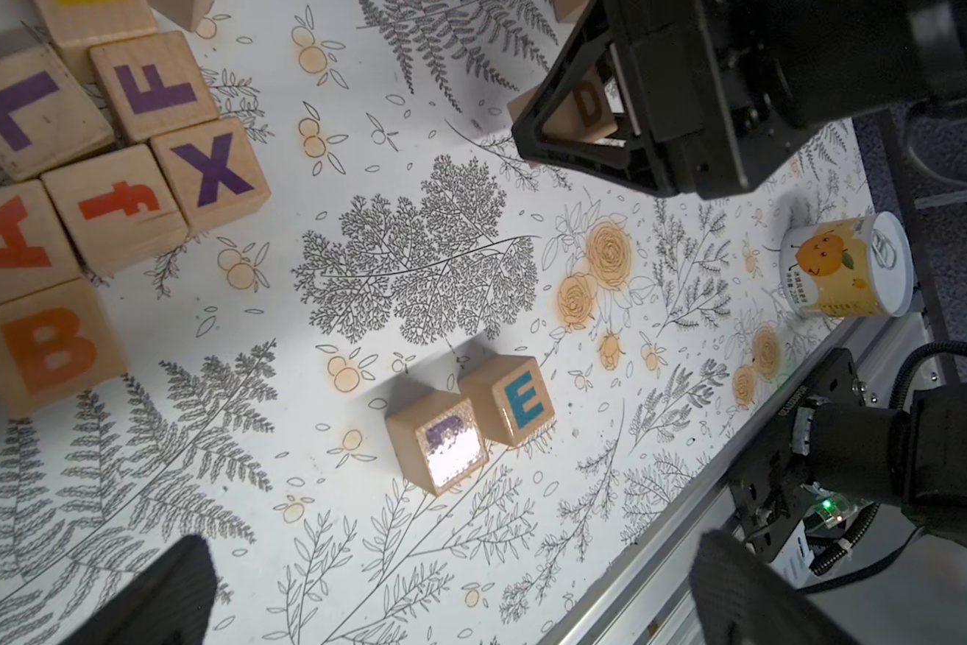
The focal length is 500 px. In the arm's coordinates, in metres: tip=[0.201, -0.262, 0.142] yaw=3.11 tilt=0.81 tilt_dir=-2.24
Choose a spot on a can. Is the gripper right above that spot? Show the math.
Can: pixel (846, 266)
Where the gripper would land: (283, 447)
Gap right in the picture ≈ 0.399 m
Gap up in the picture ≈ 0.094 m
Picture right, in the arm's axes = (cos(yaw), sin(yaw)) = (cos(3.11), sin(3.11)) = (-1.000, 0.032)
Picture up, in the arm's axes = (-sin(yaw), cos(yaw)) = (-0.032, -1.000)
Move = gap right × picture right + gap up × picture up = 0.399 × (-1.000, 0.032) + 0.094 × (-0.032, -1.000) = (-0.402, -0.081) m
Goal = tip + move = (0.201, -0.262) + (-0.402, -0.081) = (-0.201, -0.343) m
Distance to move = √((-0.402)² + (-0.081)²) = 0.410 m
Lined up (within 0.02 m)? 0.410 ≥ 0.02, so no
